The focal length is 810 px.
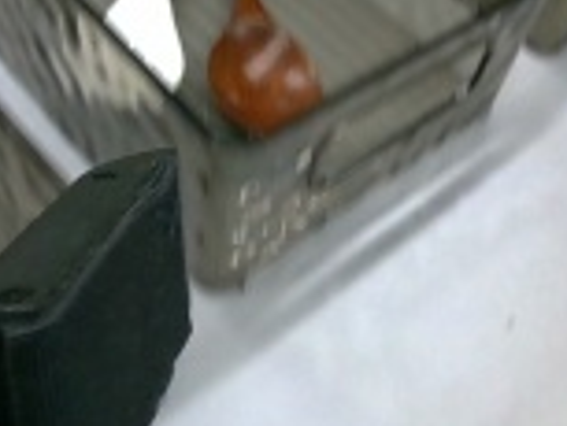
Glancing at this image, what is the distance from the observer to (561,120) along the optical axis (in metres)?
0.333

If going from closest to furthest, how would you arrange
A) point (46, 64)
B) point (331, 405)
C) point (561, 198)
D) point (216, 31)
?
point (331, 405), point (46, 64), point (561, 198), point (216, 31)

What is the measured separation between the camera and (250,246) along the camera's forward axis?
0.253 metres

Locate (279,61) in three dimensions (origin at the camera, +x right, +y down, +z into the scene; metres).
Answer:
(-0.001, -0.056, 0.296)

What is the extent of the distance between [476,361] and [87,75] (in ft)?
0.502

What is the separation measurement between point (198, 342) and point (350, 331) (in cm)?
4.8

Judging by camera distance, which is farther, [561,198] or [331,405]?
[561,198]

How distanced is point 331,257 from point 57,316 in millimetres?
214

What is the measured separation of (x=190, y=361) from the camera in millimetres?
254

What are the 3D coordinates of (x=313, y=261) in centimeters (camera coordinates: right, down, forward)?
(1.1, 1.6, 27.8)

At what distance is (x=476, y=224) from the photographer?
29.6 centimetres

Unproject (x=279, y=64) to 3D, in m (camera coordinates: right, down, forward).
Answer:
(-0.001, -0.054, 0.295)

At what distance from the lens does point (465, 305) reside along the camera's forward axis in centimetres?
27.6

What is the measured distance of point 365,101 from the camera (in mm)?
229

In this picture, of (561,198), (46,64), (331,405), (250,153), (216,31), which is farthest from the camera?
(216,31)

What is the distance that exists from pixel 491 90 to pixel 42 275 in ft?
0.855

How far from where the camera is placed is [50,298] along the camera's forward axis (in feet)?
0.232

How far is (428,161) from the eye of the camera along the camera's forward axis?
311mm

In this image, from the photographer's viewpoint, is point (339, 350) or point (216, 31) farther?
point (216, 31)

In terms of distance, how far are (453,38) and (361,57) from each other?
99mm

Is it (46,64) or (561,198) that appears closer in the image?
(46,64)

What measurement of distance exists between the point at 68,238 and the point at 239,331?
183 mm

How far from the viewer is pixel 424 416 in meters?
0.252
